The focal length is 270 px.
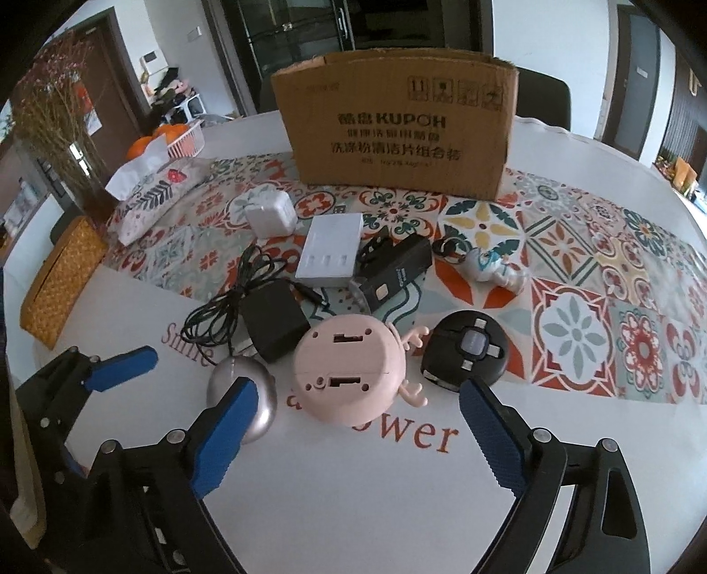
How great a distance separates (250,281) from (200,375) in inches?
3.67

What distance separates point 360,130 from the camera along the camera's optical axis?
226 mm

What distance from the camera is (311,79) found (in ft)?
0.606

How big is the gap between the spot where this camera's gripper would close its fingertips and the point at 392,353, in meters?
0.029

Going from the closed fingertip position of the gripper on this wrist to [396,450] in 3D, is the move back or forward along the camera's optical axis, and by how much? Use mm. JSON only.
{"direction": "forward", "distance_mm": 23}

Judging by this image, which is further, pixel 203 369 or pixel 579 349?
pixel 203 369

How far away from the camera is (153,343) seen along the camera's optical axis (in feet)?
0.740

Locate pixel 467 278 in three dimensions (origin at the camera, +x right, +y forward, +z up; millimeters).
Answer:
(91, 212, 21)

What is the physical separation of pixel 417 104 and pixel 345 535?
32.9 cm

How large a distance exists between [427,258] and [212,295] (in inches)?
8.06

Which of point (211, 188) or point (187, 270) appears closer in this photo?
point (187, 270)

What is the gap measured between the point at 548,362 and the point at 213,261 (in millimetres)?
335

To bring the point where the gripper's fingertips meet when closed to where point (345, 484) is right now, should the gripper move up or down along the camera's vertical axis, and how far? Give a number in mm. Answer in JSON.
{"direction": "down", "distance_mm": 77}

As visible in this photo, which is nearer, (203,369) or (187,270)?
(203,369)

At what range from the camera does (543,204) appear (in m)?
0.252

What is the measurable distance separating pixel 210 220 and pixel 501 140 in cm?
35.9

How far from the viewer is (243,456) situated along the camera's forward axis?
0.524ft

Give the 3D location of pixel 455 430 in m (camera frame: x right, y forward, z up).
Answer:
(0.062, 0.152, -0.081)

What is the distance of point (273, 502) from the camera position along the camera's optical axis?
14.1cm

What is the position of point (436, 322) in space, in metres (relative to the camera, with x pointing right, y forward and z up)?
(0.058, 0.196, -0.014)

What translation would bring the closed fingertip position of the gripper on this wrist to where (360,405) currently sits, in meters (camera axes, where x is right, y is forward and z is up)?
(0.000, 0.009, -0.018)

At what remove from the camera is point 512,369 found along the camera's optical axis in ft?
0.546

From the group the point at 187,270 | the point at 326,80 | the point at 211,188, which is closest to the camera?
the point at 326,80

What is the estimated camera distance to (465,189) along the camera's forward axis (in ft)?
0.825

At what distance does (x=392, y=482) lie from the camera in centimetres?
14.1

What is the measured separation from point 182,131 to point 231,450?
80.0 centimetres

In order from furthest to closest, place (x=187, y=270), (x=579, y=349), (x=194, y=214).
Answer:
(x=194, y=214) → (x=187, y=270) → (x=579, y=349)
